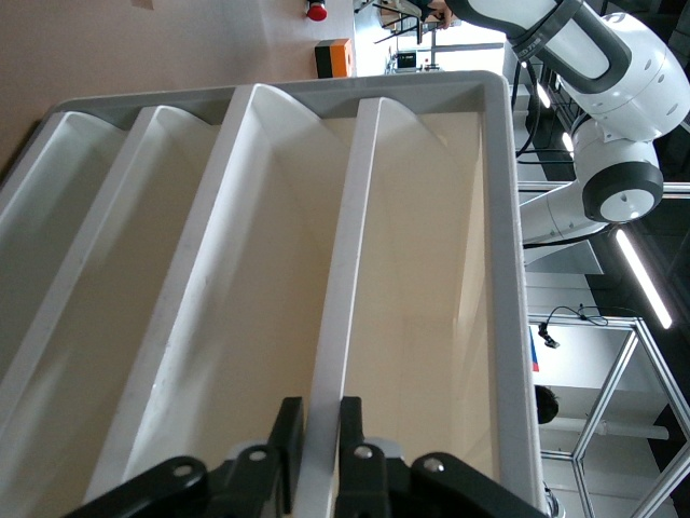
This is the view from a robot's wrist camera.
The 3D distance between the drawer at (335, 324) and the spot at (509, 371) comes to seven centimetres.
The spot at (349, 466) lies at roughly eleven centimetres from the camera.
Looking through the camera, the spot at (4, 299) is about twenty-three centimetres away.
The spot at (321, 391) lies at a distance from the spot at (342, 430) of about two centimetres.
